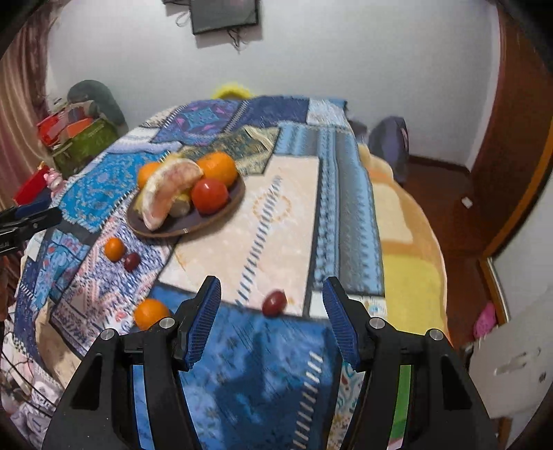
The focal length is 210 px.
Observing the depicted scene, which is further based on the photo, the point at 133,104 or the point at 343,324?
the point at 133,104

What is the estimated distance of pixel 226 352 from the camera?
0.17 metres

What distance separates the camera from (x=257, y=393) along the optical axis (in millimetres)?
146

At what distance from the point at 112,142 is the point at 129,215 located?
1.54m

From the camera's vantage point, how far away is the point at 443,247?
3.024 ft

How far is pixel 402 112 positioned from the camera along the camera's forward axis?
112.4cm

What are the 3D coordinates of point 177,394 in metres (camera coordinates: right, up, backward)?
(-0.026, -0.046, -0.043)

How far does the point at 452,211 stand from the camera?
3.574 ft

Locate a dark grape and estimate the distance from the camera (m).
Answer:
(131,261), 0.230 m

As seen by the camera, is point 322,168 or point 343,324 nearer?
point 343,324

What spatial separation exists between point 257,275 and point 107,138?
5.632ft

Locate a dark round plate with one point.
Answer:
(225,204)

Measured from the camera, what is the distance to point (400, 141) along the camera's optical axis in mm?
1072

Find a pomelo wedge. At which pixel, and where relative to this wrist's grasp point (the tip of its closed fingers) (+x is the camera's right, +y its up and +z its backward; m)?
(166,193), offset (-0.136, 0.083, -0.122)

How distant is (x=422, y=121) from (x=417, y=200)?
635 millimetres

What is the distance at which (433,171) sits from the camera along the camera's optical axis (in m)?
1.38

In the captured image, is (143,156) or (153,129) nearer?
(143,156)

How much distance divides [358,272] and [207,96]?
1417 millimetres

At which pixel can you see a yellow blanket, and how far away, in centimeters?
(408,270), 22.3 centimeters

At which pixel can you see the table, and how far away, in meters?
(286,215), 0.282 meters

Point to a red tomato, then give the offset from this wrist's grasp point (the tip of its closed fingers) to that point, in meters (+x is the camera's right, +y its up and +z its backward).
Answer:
(209, 195), offset (-0.076, 0.078, -0.126)

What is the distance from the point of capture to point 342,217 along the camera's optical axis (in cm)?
27.3

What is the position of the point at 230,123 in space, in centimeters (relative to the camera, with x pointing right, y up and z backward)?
(-10.8, 28.6, -52.3)
